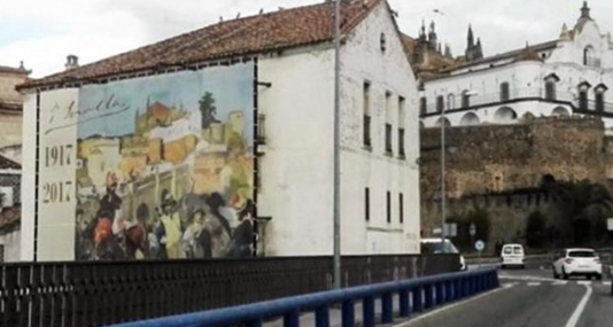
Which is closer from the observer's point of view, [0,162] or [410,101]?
[410,101]

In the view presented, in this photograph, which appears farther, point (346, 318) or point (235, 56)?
point (235, 56)

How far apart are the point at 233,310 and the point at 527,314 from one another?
13.8 metres

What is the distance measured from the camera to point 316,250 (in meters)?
39.5

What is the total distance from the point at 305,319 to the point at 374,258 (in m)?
9.53

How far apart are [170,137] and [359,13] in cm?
820

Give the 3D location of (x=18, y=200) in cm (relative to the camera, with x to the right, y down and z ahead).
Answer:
(-1362, 174, 5607)

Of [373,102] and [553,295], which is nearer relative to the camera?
[553,295]

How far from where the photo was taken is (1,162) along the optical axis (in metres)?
56.9

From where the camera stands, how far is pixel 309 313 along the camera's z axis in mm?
23739

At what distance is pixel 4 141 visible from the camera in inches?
2758

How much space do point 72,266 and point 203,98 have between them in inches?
1078

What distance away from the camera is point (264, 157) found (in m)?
41.3

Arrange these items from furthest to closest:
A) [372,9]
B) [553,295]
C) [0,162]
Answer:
[0,162] → [372,9] → [553,295]

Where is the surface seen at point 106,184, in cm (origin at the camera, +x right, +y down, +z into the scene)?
(-766, 79, 4539)

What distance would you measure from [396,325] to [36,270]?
9.57m

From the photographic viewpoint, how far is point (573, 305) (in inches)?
1201

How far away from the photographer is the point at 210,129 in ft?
138

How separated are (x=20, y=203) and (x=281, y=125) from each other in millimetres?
17955

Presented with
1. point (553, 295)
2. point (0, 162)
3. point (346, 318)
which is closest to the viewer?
point (346, 318)

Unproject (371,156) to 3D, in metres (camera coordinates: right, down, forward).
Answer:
(2.32, -0.25, 43.00)

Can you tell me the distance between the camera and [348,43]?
41518 millimetres

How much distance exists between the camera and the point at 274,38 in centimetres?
4280
